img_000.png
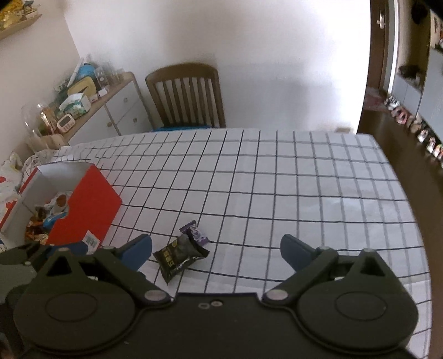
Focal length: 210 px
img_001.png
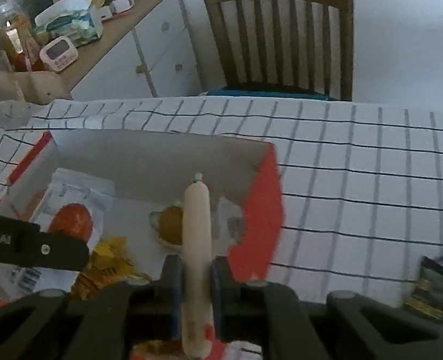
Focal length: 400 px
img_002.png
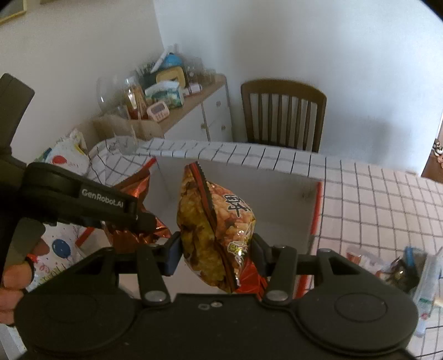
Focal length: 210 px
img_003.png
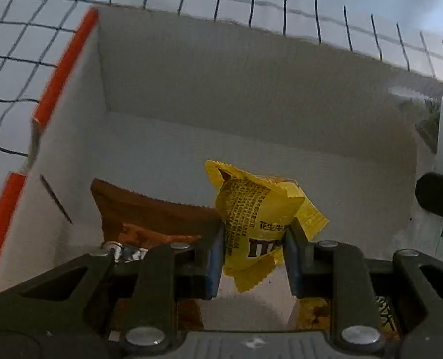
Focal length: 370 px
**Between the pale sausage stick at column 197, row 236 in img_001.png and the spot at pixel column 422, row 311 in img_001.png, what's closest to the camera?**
pale sausage stick at column 197, row 236 in img_001.png

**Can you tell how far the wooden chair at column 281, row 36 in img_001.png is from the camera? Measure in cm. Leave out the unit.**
110.4

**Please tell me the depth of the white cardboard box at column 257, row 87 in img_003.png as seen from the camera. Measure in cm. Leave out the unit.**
23.9

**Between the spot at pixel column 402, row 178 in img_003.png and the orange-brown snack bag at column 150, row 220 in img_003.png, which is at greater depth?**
spot at pixel column 402, row 178 in img_003.png

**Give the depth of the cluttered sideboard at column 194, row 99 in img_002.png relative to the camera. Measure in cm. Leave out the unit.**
80.8

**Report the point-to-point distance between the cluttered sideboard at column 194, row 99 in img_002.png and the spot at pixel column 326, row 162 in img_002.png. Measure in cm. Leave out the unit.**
60.5

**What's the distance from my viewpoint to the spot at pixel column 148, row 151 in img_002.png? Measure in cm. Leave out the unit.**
57.1

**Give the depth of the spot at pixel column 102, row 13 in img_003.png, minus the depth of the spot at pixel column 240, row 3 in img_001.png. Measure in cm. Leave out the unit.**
-88.7

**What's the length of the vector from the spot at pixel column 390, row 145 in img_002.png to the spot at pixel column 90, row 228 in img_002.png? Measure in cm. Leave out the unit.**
131.3

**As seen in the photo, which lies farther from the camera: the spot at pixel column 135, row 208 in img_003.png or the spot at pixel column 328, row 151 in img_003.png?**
spot at pixel column 328, row 151 in img_003.png

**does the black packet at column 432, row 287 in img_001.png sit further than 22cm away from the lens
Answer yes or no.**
Yes

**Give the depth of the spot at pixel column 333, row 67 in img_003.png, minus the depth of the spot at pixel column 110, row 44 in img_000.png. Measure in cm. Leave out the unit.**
-61.4

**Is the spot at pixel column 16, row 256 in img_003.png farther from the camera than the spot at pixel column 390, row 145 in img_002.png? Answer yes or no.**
No

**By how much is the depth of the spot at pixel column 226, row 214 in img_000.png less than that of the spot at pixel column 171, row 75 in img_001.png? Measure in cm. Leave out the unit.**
78.7

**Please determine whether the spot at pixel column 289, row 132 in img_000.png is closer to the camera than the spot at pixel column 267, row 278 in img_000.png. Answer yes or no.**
No

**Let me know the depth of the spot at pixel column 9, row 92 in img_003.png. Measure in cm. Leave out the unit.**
27.5

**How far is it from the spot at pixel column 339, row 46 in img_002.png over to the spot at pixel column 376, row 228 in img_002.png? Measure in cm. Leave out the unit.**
84.8

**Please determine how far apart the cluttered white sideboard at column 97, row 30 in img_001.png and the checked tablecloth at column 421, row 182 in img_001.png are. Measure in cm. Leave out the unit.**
75.2

